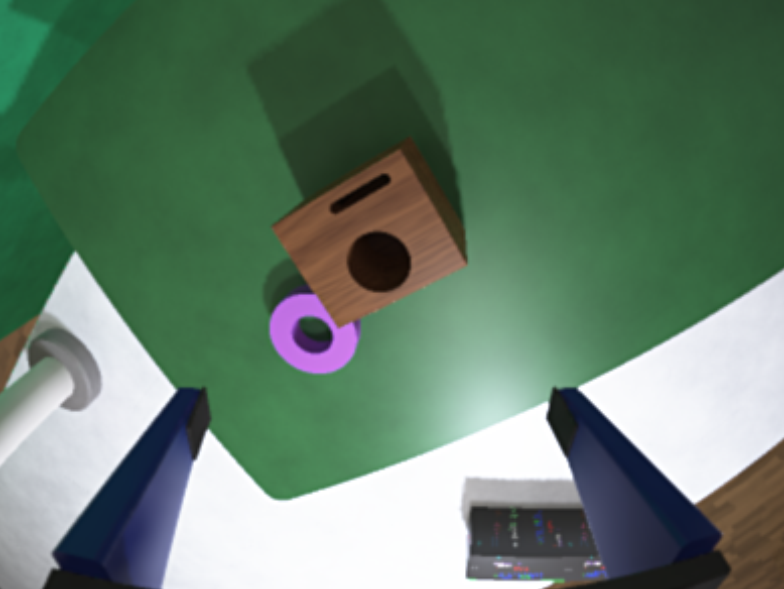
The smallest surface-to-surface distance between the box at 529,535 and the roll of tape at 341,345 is 196 mm.
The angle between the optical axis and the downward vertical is 25°.
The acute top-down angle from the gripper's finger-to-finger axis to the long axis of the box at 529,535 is 2°.
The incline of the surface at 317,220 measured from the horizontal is 0°.
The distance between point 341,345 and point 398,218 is 129 mm.
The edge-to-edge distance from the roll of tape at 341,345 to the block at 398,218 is 13 mm.
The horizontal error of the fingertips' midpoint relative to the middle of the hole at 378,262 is 31 mm.
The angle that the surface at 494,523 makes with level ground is 90°.
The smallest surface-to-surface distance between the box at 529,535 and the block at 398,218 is 241 mm.
